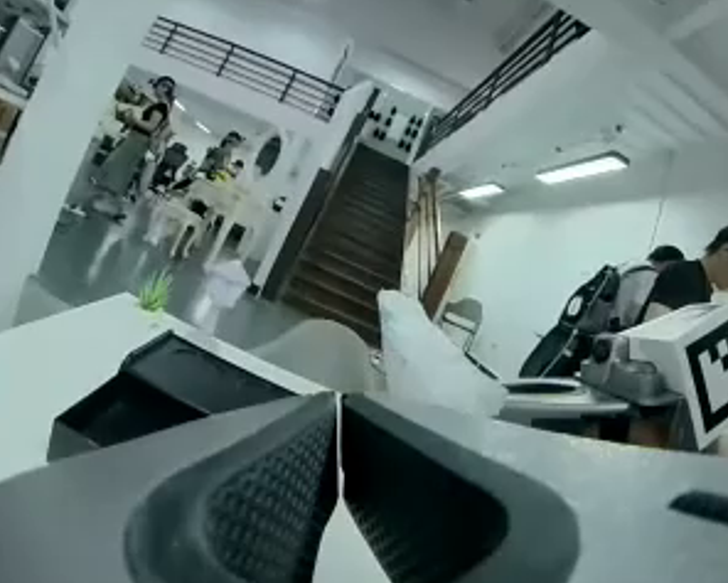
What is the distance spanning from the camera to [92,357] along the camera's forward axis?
46.6 cm

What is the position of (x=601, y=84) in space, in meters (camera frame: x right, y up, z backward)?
(1.570, 1.252, -1.955)

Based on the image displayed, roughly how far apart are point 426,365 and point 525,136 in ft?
12.546

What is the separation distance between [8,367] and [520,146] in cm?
420.5

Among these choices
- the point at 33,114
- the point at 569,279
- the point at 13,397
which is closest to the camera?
the point at 13,397

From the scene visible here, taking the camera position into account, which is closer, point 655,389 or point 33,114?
point 655,389

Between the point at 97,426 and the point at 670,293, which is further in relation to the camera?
the point at 670,293

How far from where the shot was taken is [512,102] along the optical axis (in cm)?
304.5

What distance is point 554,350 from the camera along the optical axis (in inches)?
87.01

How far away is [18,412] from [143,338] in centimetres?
30.8

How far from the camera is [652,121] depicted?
7.585 ft

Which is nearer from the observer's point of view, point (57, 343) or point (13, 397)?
point (13, 397)

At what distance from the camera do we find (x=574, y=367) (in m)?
2.106

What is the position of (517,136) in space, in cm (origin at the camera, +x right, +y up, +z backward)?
(156.5, 148.9, -336.9)

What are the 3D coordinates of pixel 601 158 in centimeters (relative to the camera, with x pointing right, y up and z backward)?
(190.6, 97.3, -257.9)

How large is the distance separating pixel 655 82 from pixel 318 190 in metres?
2.769

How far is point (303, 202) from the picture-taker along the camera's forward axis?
3168mm

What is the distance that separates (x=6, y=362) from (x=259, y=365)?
466 millimetres

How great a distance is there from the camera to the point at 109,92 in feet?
4.018

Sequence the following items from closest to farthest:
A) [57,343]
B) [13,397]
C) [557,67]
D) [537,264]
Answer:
[13,397]
[57,343]
[557,67]
[537,264]

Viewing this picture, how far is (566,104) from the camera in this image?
2.364 meters

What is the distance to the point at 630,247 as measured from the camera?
2792 millimetres

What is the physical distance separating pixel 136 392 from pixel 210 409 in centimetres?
9.0
